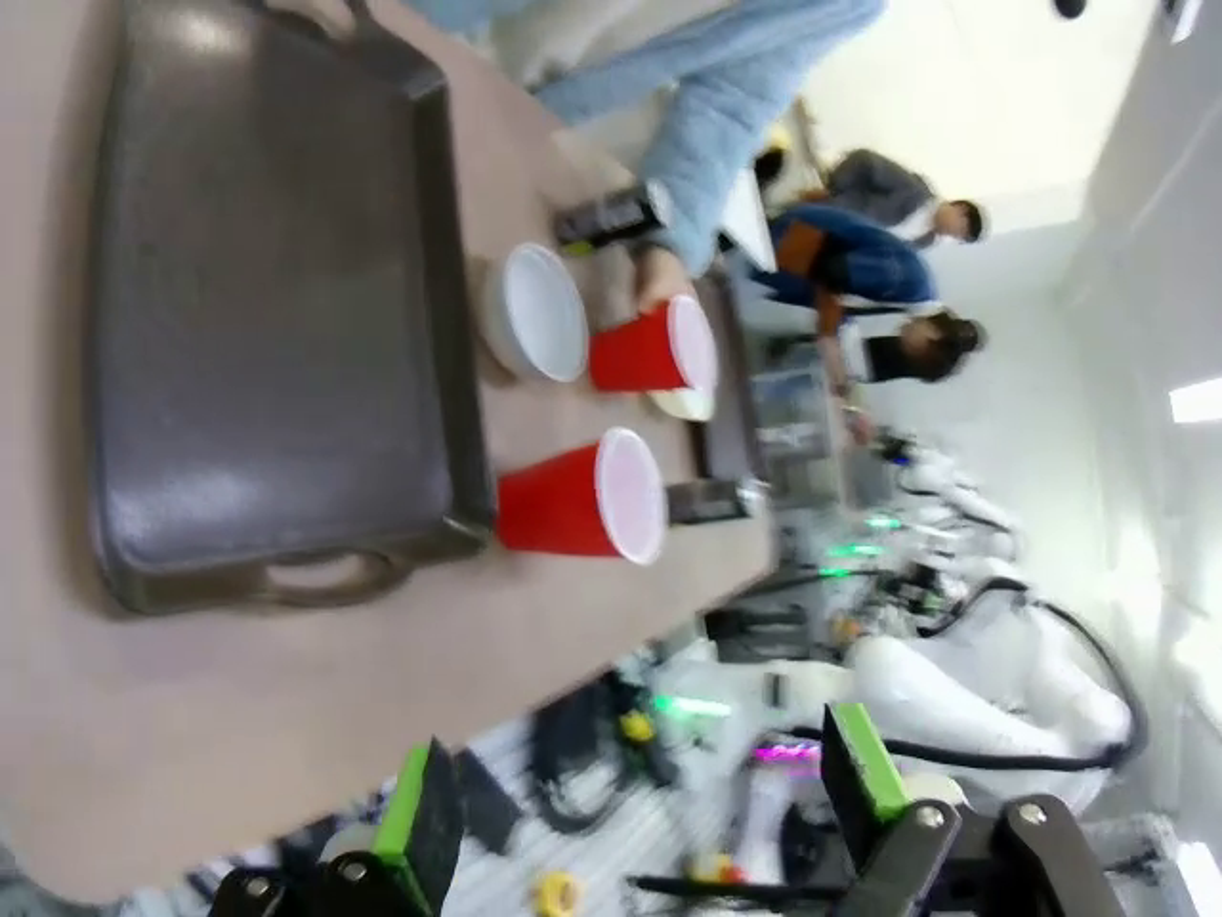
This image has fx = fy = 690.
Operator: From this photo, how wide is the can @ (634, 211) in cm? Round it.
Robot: 5
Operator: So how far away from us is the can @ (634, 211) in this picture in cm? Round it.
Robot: 62
